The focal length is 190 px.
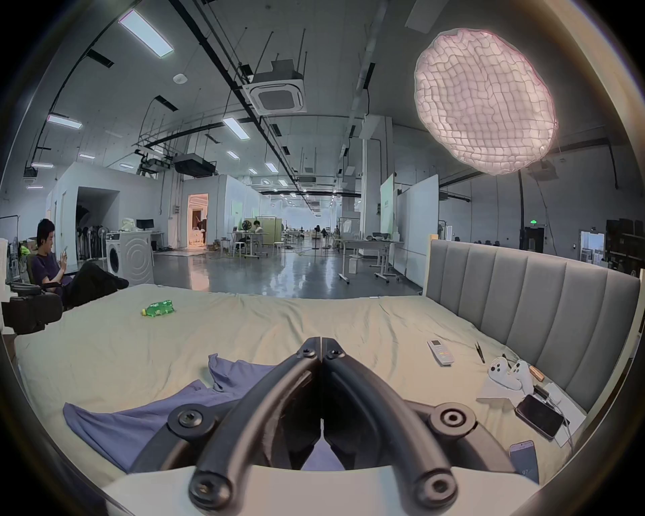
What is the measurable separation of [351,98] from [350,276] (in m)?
4.919

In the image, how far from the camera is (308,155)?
735.6 centimetres

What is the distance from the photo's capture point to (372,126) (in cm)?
368.9

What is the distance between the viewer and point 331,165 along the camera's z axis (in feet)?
25.345

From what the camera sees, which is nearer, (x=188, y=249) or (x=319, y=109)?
(x=319, y=109)

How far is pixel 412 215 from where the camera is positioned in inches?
126.38

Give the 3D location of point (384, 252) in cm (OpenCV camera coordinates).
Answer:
(121.6, -12.2, 361.2)

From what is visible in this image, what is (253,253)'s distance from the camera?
221.14 inches

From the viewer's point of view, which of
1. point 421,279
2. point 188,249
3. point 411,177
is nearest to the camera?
point 421,279

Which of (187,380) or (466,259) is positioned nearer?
(187,380)

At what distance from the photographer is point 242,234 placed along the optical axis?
20.271 feet

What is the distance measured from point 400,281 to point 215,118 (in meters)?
6.389

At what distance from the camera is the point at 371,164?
218.64 inches

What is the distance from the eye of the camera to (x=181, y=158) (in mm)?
4777

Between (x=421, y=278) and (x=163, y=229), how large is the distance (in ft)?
26.430

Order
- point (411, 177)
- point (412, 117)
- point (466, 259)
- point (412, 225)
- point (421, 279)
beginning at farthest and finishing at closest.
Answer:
point (411, 177) > point (412, 117) > point (412, 225) > point (421, 279) > point (466, 259)

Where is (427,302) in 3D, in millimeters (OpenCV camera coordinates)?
(582, 248, 945)

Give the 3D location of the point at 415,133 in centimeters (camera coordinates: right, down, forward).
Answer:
(346.8, -464.2, 558.9)

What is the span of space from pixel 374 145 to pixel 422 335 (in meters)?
6.431

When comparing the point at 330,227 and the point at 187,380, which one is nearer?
the point at 187,380

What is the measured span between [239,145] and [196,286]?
19.708 ft

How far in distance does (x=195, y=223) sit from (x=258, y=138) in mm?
4058

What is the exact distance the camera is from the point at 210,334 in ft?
1.875
